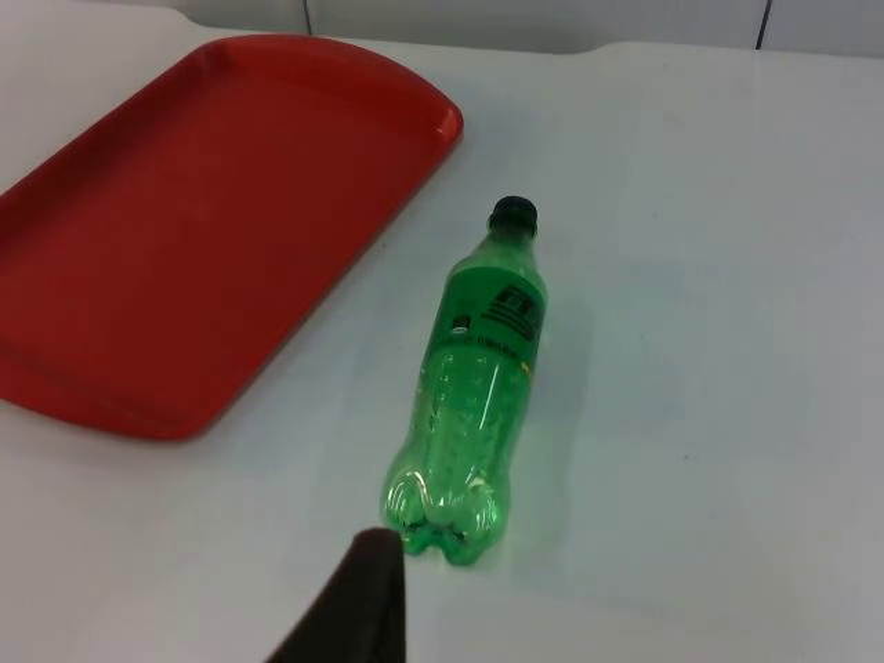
Question: The bottle vs the black cap, which is nearer the lens?
Answer: The bottle.

Question: For my lab report, what is the width of the bottle (centimeters)? Roughly is fine. Don't use digits.
Answer: Six centimetres.

